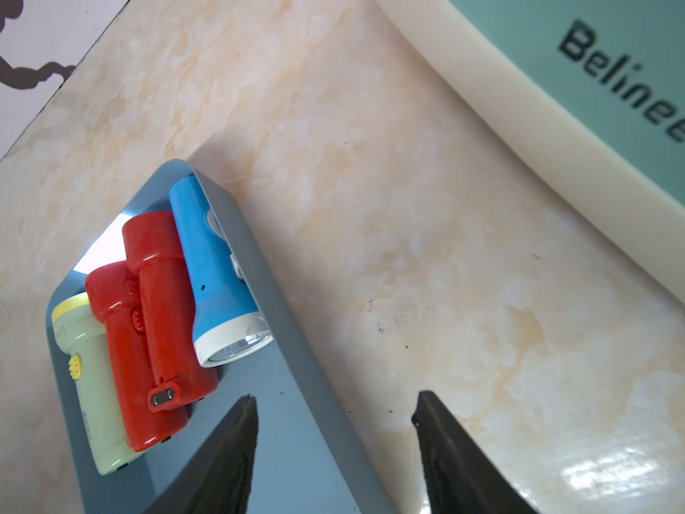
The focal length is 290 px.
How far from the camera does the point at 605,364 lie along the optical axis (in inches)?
5.30

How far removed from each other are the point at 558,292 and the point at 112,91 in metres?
0.44

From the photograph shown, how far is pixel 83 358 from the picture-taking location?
213 millimetres

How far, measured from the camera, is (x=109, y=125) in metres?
0.31

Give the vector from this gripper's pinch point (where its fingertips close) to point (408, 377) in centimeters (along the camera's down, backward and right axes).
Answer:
(1.5, -6.8, 3.8)

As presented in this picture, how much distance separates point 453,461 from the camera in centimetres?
7.0

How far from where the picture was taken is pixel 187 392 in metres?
0.18

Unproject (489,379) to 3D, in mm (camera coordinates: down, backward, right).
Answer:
(58, -151, 75)

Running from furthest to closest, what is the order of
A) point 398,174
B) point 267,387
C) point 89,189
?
point 89,189, point 267,387, point 398,174

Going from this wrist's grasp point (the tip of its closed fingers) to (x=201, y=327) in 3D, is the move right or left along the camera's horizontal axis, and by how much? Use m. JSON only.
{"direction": "left", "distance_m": 0.080}

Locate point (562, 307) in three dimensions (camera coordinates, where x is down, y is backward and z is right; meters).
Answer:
(0.022, -0.142, 0.106)

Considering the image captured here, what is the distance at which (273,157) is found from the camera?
216 millimetres

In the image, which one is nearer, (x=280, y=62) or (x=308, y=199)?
(x=308, y=199)

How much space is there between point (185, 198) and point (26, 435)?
32.8cm

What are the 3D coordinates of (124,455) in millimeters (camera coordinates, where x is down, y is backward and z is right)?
(126, -197, -149)

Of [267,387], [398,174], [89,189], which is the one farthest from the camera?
[89,189]

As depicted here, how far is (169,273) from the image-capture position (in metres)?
0.20

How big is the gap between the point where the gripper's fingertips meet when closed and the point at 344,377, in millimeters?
85

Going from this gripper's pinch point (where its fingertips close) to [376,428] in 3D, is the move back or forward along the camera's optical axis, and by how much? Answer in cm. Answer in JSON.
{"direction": "forward", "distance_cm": 7.2}

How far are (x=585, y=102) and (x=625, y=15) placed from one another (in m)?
0.03

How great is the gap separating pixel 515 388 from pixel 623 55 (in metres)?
0.13

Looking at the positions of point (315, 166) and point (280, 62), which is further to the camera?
point (280, 62)

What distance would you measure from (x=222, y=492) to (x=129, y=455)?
189 millimetres

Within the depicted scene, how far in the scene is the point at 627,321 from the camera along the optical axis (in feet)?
0.44

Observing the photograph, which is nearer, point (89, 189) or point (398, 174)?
point (398, 174)

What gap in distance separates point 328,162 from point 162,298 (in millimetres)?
142

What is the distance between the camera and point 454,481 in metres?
0.07
